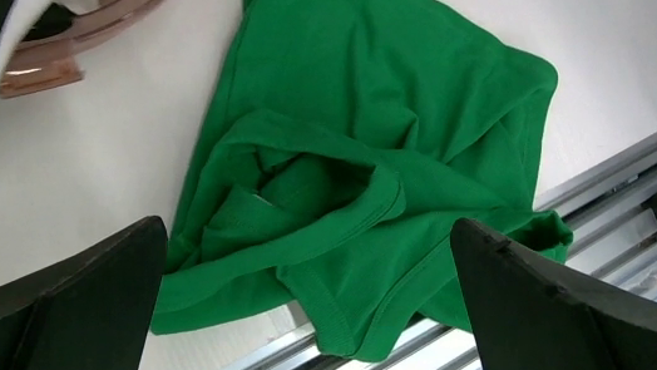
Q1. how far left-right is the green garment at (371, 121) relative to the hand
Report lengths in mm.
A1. Around 40 millimeters to the right.

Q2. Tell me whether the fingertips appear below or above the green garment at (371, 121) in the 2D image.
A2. In the 2D image, the fingertips are below the green garment at (371, 121).

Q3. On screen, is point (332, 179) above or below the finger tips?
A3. In the image, point (332, 179) is above the finger tips.

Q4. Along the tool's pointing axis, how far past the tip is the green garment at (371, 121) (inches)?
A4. About 7.2 inches along the axis.

